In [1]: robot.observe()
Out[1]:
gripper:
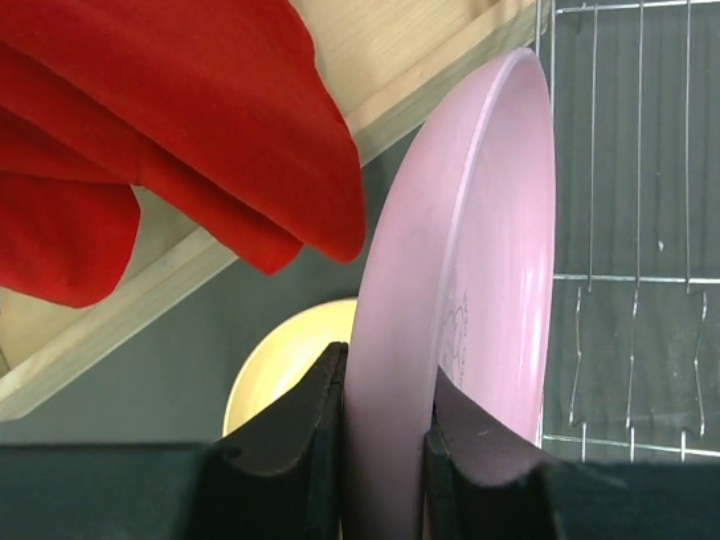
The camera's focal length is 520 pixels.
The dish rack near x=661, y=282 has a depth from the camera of 351 millimetres.
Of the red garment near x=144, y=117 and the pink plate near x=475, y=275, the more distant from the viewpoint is the pink plate.
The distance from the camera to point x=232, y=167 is 200 millimetres.
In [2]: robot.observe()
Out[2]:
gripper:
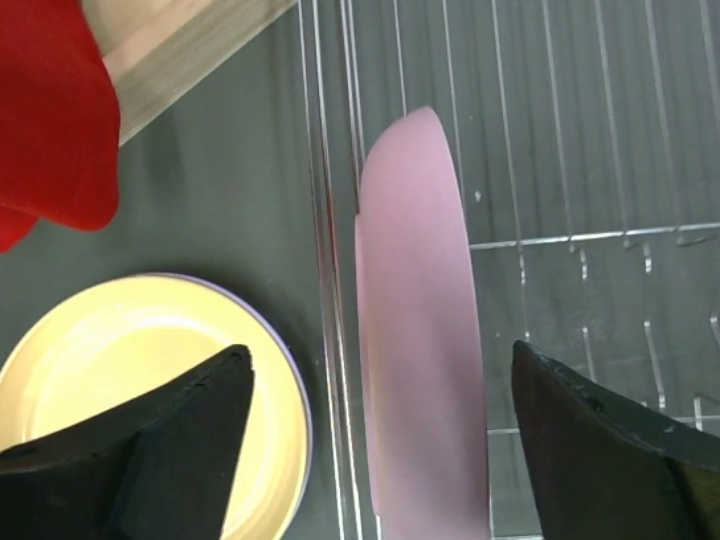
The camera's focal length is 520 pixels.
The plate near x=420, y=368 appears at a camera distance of 115 millimetres.
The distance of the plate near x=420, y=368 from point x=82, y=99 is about 241 millimetres.
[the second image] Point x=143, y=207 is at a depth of 359 millimetres.
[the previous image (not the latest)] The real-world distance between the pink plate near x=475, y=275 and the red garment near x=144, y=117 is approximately 127 millimetres.
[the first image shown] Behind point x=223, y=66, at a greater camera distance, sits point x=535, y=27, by 179 millimetres.
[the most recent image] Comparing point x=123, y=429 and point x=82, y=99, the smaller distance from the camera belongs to point x=123, y=429.
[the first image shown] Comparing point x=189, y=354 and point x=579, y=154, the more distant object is point x=189, y=354.
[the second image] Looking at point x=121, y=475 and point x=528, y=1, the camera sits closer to point x=121, y=475.
